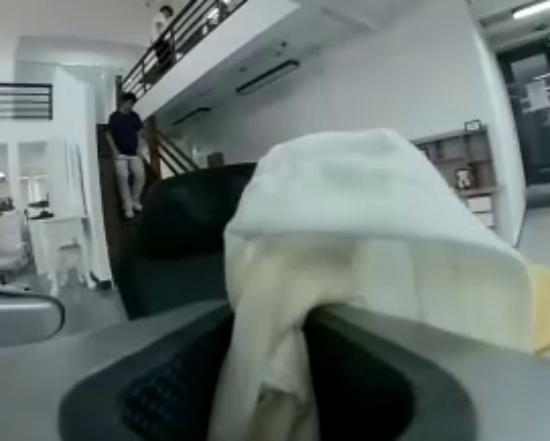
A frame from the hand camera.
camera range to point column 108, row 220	2.816 m
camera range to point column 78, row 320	2.045 m
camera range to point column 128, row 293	0.668 m
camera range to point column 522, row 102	3.764 m
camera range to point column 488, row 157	2.532 m
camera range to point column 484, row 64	2.429 m
